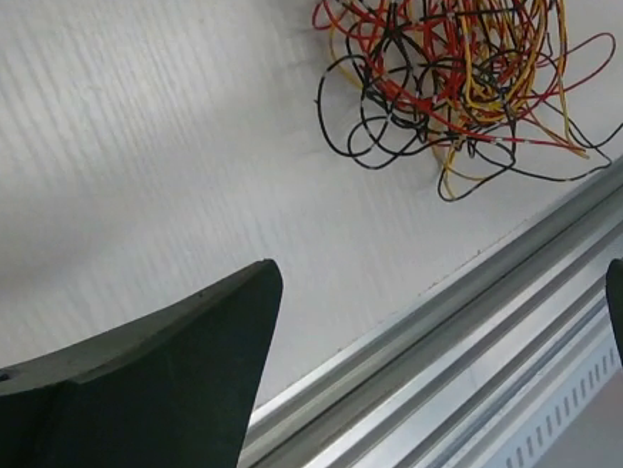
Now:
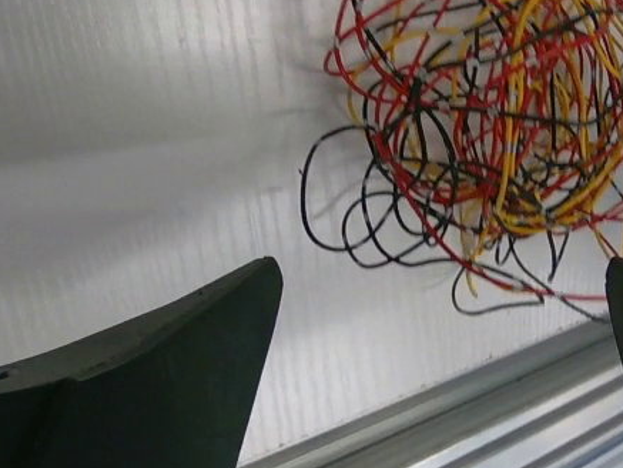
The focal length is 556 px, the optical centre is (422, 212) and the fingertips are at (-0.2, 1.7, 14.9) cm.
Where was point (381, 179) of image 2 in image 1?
[373, 100]
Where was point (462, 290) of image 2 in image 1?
[445, 188]
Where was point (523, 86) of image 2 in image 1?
out of view
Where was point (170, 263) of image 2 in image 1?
[235, 196]
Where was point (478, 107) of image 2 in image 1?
[440, 15]
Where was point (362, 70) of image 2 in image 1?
[342, 16]
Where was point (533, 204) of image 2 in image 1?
[493, 89]
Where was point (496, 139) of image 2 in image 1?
[455, 39]
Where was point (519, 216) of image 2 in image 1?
[483, 103]
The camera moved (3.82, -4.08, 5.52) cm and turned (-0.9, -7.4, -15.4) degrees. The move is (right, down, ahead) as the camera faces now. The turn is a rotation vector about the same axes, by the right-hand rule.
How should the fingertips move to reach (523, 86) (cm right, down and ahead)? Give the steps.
Same point in image 1: out of view, so can't triangulate
Depth by eye ≈ 21.1 cm
Right of the camera = (x - centre x) × depth / focal length = (523 - 422) × 21.1 / 556 = 3.8 cm
Down from the camera = (y - centre y) × depth / focal length = (86 - 212) × 21.1 / 556 = -4.8 cm
From the fingertips = (right, down, depth) - fingertips = (3.8, -4.8, 21.1) - (-0.2, 1.7, 14.9) = (4.0, -6.5, 6.2) cm
Would the fingertips close on that exact spot? no
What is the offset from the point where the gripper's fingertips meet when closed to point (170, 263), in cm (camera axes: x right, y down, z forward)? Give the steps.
Same point in image 1: (235, 196)
Lens distortion: small
With the camera's turn undone = (235, 196) rotated by (0.9, 7.4, 15.4) degrees = (323, 150)
Parallax in x = 323 - 170 = 153 px
Pixels from centre = 323 - 422 = -99 px
Depth = (focal length × move right - pixels from centre × move ahead) / parallax = (556 × 3.82 - (-99) × 5.52) / 153 = (2123.92 - (-546.48)) / 153 = 2670.4 / 153 = 17.5 cm
Right of the camera = (x - centre x) × depth / focal length = (170 - 422) × 17.5 / 556 = -7.9 cm
Down from the camera = (y - centre y) × depth / focal length = (263 - 212) × 17.5 / 556 = 1.6 cm
From the fingertips = (right, down, depth) - fingertips = (-7.9, 1.6, 17.5) - (-0.2, 1.7, 14.9) = (-7.7, -0.1, 2.6) cm
Would the fingertips close on that exact spot? no
